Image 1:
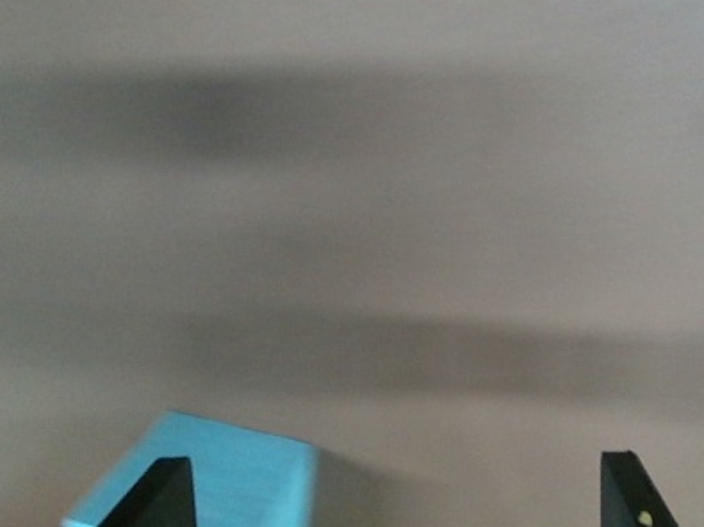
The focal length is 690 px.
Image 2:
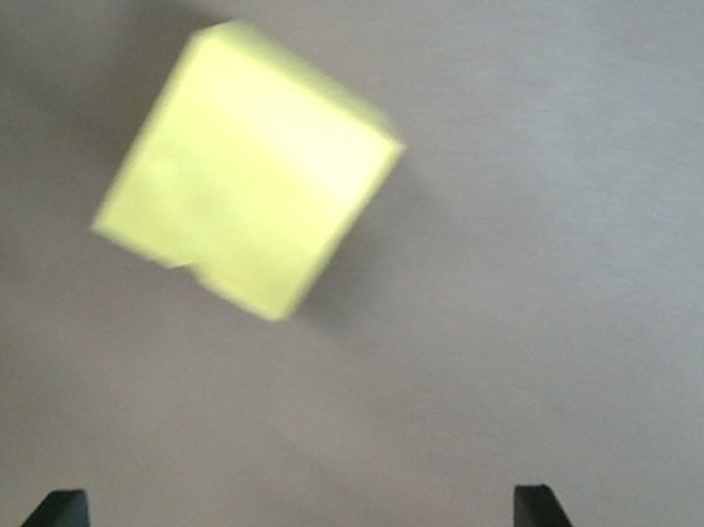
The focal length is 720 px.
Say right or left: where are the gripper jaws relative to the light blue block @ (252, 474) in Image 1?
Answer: Right.
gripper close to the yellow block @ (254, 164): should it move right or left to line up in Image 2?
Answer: Left.
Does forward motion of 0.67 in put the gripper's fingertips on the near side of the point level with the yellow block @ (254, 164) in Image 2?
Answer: Yes.
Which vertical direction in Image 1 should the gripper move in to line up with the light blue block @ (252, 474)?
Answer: Down.
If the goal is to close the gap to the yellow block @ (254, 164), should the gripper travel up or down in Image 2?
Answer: Up.
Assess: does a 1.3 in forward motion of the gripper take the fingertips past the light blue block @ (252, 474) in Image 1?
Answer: No.
